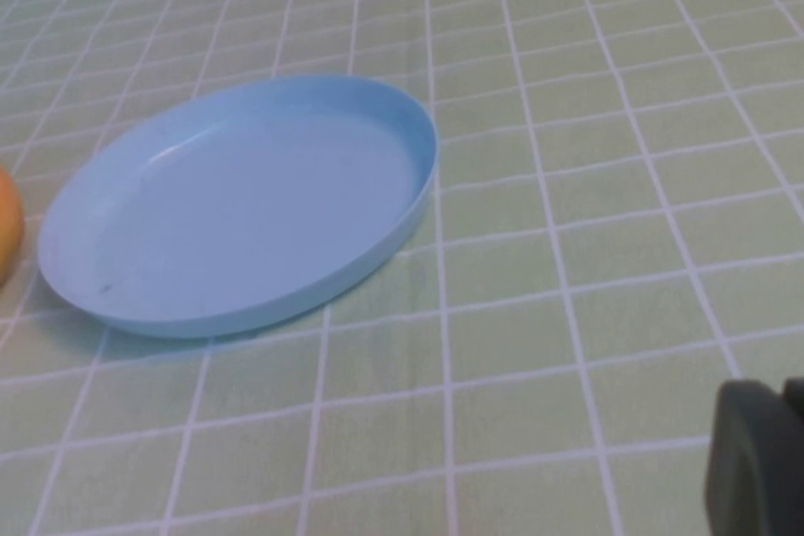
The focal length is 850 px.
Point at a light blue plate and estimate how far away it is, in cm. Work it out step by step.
Location: (253, 201)
Edge pixels: (44, 274), (436, 143)
Apparent size = sqrt((436 - 44)**2 + (274 - 143)**2) = 413 px
Physical size ~ 17.9 cm
Distance = focal length * physical size / apparent size = 850 * 17.9 / 413 = 36.8 cm
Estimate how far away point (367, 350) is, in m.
0.32
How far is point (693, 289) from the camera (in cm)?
32.4
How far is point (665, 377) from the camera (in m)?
0.29
